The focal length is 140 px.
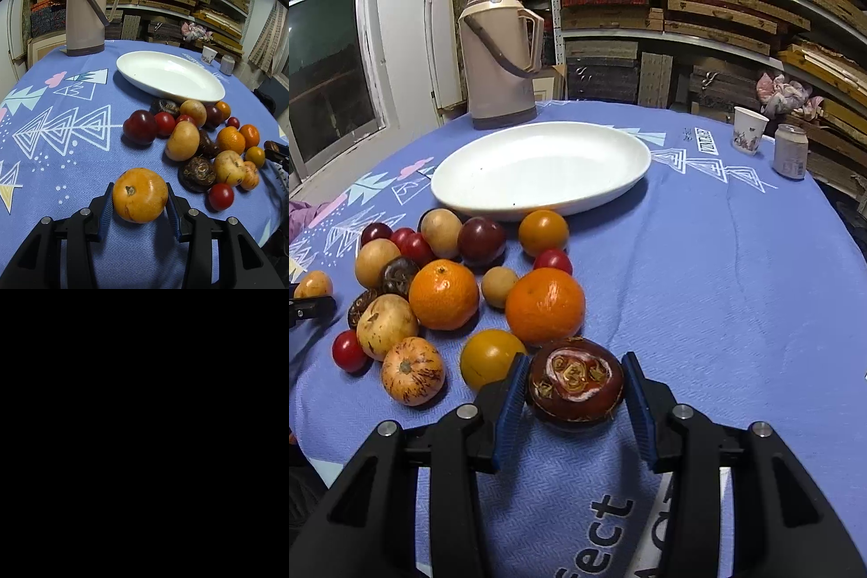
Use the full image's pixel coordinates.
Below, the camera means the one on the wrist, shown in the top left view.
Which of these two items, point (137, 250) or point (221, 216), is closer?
point (137, 250)

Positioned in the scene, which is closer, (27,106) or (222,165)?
(222,165)

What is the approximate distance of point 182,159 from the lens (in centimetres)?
14.3

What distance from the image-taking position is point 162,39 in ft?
3.692

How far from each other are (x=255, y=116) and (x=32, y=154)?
0.514 meters

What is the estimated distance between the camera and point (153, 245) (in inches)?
3.90

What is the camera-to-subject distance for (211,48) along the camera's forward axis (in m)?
1.104

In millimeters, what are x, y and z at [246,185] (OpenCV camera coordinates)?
(133, 50, 135)

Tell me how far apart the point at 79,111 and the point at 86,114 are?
0.015 m

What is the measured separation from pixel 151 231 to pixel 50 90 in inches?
12.04

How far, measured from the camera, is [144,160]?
15.7 centimetres

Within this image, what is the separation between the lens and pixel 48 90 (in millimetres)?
223

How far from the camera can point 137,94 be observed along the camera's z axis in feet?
0.786

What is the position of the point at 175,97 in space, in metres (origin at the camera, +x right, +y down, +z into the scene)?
(0.049, -0.075, 0.203)

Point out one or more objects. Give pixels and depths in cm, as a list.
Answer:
- orange-yellow fruit [140, 197]: 8.8 cm

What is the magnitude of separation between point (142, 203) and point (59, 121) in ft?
0.558

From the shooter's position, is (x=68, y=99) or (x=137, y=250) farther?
(x=68, y=99)

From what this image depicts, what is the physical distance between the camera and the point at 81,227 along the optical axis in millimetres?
57
